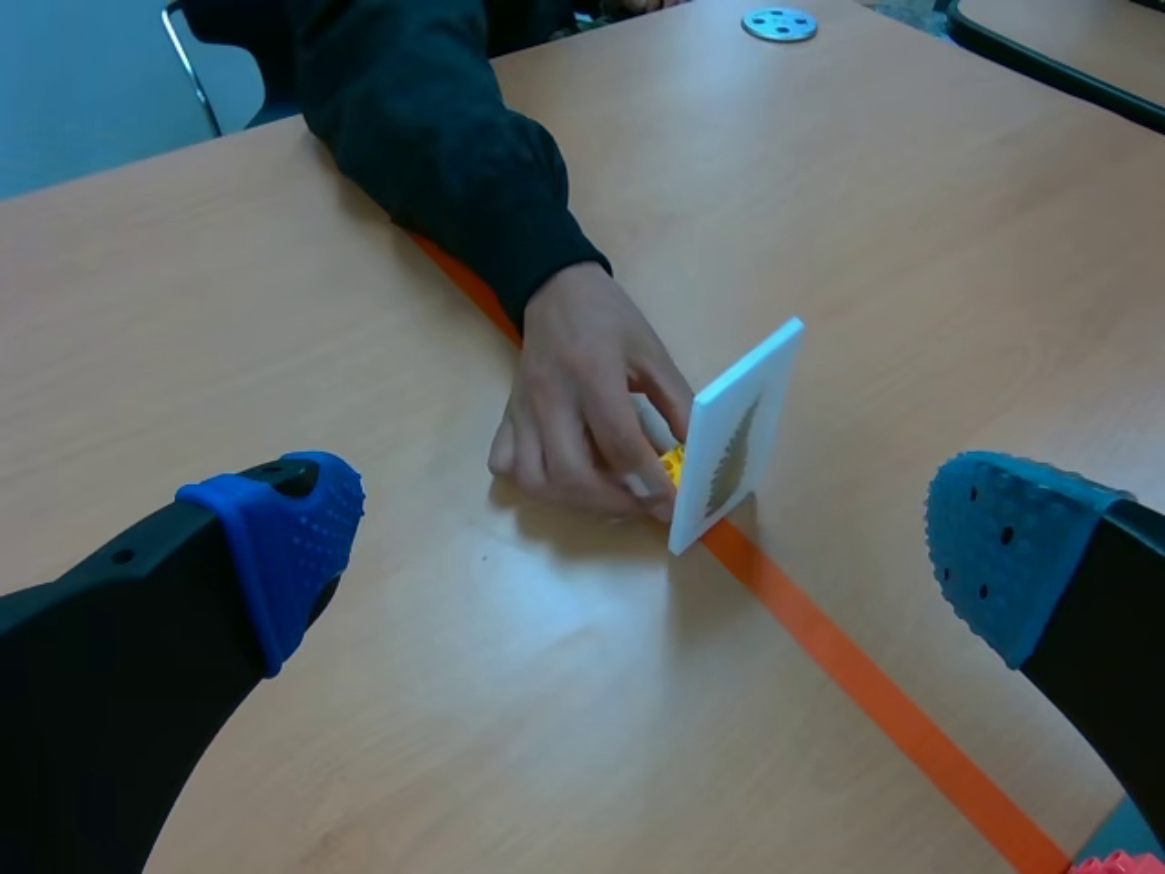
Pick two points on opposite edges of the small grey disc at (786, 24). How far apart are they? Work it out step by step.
Real span ≈ 7.2 cm
Edges: (743, 24), (816, 24)
Apparent span = 816 - 743 = 73 px
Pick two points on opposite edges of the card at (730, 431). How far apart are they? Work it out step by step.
Real span ≈ 11.3 cm
Edges: (670, 549), (787, 322)
Apparent span = sqrt((787 - 670)^2 + (549 - 322)^2) = 255 px
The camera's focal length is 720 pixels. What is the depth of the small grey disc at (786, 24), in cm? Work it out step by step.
Distance from the camera = focal length * real span / apparent span = 720 * 7.2 / 73 = 71.0 cm
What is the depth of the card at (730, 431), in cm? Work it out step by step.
Distance from the camera = focal length * real span / apparent span = 720 * 11.3 / 255 = 31.9 cm
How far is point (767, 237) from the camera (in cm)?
48.7
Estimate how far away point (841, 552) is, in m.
0.340
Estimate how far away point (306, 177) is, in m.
0.515
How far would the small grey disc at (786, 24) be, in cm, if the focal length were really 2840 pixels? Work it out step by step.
Distance from the camera = focal length * real span / apparent span = 2840 * 7.2 / 73 = 280.1 cm
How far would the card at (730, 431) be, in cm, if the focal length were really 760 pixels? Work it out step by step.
Distance from the camera = focal length * real span / apparent span = 760 * 11.3 / 255 = 33.7 cm
